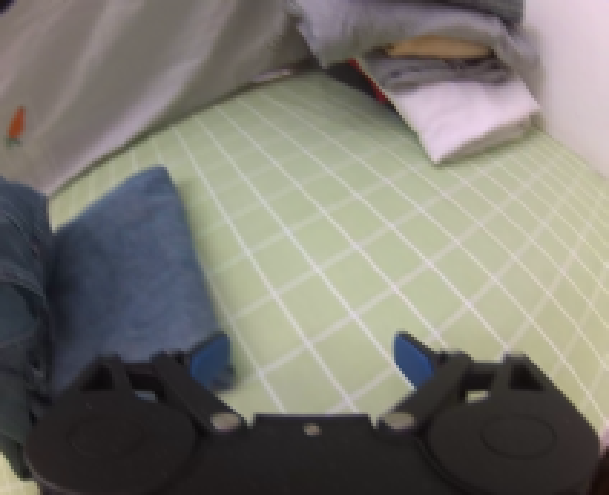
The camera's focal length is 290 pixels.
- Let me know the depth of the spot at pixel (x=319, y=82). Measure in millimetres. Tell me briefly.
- I'd estimate 455 mm.
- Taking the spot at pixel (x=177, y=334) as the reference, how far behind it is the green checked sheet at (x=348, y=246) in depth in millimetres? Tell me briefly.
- It's 46 mm deeper.
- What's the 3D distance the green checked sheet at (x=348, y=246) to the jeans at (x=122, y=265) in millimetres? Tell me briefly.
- About 203 mm.
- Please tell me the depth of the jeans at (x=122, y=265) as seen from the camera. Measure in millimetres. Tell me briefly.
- Its depth is about 233 mm.
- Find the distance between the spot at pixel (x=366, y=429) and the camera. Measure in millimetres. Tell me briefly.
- Maybe 51 mm.
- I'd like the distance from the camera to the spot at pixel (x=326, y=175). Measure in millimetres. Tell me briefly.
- Roughly 296 mm.
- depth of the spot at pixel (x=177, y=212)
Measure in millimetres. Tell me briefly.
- Its depth is about 266 mm.
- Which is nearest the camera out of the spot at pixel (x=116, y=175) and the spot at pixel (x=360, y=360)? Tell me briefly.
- The nearer one is the spot at pixel (x=360, y=360).
